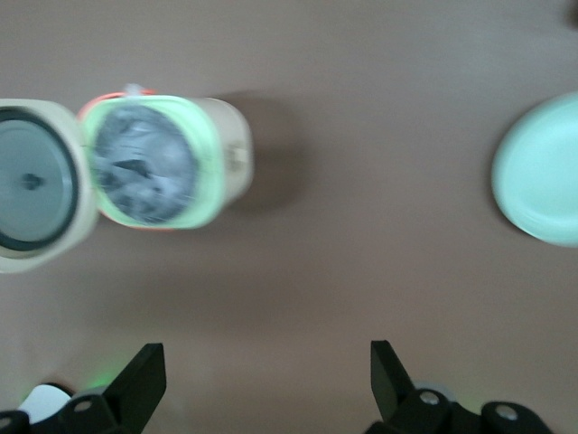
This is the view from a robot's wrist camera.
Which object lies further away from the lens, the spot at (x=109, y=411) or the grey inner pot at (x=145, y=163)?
the grey inner pot at (x=145, y=163)
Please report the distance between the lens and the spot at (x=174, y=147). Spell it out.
thirty-nine centimetres
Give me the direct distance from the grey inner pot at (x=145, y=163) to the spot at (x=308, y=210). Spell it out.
twenty-six centimetres
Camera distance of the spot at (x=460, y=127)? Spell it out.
forty-eight centimetres
